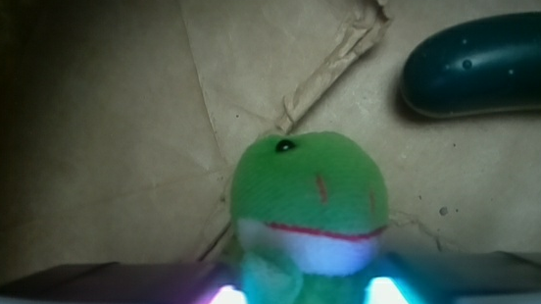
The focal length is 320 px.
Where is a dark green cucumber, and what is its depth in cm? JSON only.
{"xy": [537, 60], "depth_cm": 6.6}
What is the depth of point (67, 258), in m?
0.10
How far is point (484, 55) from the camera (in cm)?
6.7
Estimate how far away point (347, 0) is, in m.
0.08
